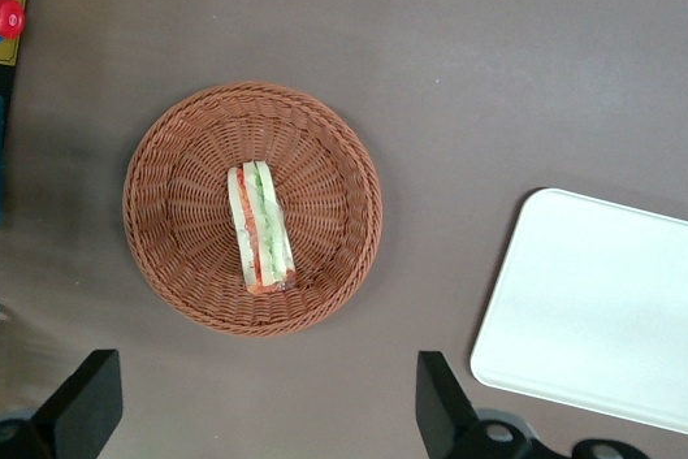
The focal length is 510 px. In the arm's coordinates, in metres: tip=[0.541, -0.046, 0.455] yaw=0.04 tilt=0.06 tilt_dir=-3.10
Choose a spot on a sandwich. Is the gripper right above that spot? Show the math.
Sandwich: at (268, 264)
Where the gripper would land: (319, 179)
Error right in the image ≈ -0.050 m
Error up in the image ≈ -0.075 m
Image right, in the arm's axes = (cos(yaw), sin(yaw)) = (cos(0.04), sin(0.04)) = (0.999, 0.040)
Image up, in the arm's axes = (-sin(yaw), cos(yaw)) = (-0.040, 0.999)
Move = error right · image right + error up · image up = -0.050 · (0.999, 0.040) + (-0.075) · (-0.040, 0.999) = (-0.047, -0.077) m
New position = tip + move = (0.541, -0.046) + (-0.047, -0.077) = (0.494, -0.123) m
Distance to move = √((-0.047)² + (-0.077)²) = 0.090 m
Lined up (within 0.02 m)? 0.090 ≥ 0.02, so no
